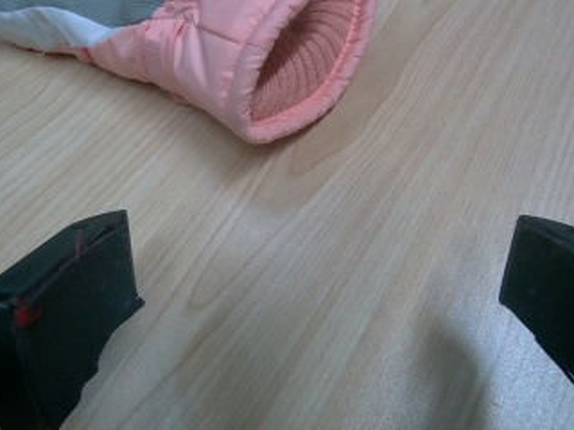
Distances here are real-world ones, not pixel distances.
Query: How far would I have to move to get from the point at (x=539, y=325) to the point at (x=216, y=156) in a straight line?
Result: 4.5 in
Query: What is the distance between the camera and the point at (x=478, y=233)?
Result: 4.9 in, roughly.
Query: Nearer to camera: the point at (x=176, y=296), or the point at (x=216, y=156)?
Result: Should be the point at (x=176, y=296).
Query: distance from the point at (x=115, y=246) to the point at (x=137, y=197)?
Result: 2.5 in
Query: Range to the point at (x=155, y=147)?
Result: About 6.1 in from the camera.
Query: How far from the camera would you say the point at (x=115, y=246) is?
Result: 3.3 in from the camera.
